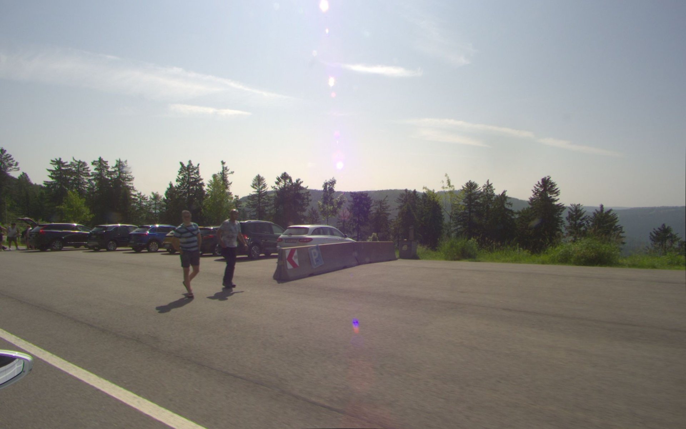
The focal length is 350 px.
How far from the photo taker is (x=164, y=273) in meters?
10.5

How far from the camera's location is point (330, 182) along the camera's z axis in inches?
822

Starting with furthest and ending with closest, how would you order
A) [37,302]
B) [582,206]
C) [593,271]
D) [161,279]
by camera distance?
1. [582,206]
2. [593,271]
3. [161,279]
4. [37,302]

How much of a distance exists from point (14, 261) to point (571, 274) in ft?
67.2

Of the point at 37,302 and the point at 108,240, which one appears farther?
the point at 108,240

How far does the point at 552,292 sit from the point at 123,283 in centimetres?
1013

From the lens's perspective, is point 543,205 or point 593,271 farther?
point 543,205

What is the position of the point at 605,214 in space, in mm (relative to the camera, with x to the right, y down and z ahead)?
(56461, -1376, 75684)

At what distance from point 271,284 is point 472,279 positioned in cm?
528

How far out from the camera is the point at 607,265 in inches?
525

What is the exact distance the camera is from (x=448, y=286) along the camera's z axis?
837 cm

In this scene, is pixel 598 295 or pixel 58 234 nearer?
pixel 598 295

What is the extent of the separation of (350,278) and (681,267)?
478 inches

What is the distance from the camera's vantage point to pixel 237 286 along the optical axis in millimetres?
8319

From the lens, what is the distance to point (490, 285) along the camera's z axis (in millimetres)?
8436

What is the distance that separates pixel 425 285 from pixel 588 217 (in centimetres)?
8256

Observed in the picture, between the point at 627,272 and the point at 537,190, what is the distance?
7424 centimetres

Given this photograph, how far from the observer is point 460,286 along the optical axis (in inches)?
326

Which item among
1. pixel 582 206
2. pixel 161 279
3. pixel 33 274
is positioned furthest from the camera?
pixel 582 206

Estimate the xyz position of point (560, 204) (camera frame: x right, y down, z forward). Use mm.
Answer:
(46923, -3481, 75721)

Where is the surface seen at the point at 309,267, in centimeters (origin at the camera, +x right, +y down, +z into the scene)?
(-97, 130, 1011)

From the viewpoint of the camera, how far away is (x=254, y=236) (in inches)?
596

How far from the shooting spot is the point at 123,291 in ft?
25.7
